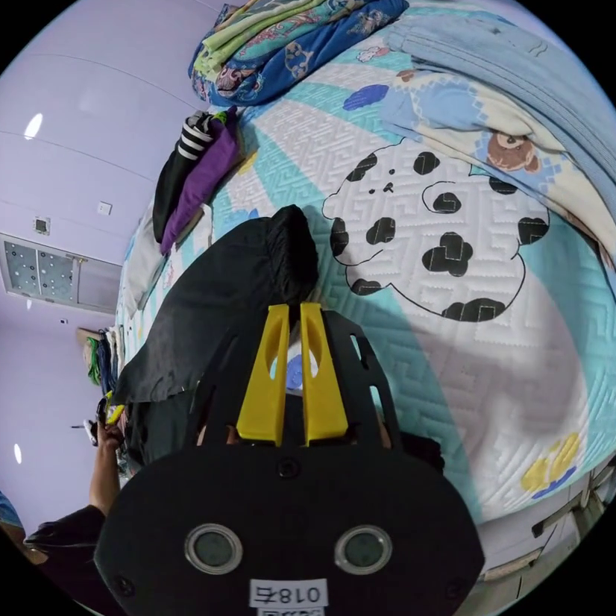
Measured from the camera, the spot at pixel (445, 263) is 5.7 in away.
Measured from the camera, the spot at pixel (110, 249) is 52.2 in away.
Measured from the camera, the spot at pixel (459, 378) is 4.7 in away.
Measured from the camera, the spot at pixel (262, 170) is 12.8 in away.
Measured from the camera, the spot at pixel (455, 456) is 4.1 in away.
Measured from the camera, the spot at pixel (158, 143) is 35.3 in away.
